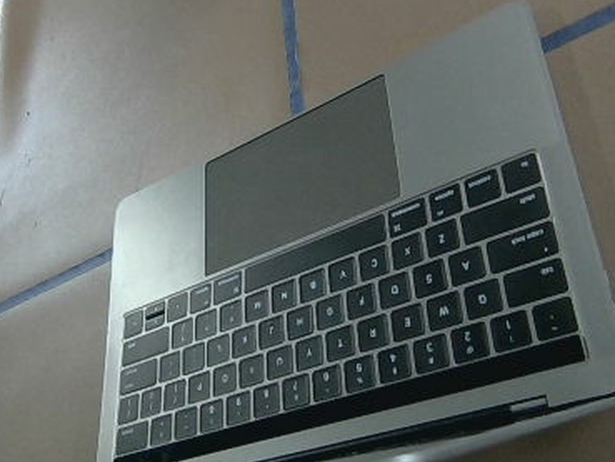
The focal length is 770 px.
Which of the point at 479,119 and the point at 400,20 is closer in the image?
the point at 479,119

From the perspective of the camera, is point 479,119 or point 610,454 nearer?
point 610,454

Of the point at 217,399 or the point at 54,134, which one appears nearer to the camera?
the point at 217,399

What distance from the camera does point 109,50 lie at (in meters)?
0.668

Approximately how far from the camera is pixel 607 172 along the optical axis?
351 mm

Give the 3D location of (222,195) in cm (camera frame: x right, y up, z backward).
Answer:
(-5.4, 2.2, -48.7)

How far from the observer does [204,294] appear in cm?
46.1

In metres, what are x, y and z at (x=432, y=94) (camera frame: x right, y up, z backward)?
(0.067, 0.073, -0.420)

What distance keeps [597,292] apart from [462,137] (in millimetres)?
111

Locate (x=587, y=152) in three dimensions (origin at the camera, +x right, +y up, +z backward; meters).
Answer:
(0.127, 0.036, -0.361)

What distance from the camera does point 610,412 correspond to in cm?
30.8

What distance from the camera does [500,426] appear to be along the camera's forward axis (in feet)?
1.067

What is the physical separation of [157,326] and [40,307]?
14.8 centimetres

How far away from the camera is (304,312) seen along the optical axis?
16.10 inches

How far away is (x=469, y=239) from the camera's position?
36.8cm

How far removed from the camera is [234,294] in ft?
1.461

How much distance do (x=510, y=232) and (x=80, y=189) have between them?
37.0 cm

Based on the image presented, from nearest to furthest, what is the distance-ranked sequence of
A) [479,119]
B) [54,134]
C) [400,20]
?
[479,119] < [400,20] < [54,134]

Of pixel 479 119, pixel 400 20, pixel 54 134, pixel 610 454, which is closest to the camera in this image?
pixel 610 454

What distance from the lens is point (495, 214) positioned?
1.199 feet

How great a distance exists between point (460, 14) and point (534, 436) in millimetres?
240

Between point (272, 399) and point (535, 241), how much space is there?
0.153m

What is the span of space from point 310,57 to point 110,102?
8.24 inches
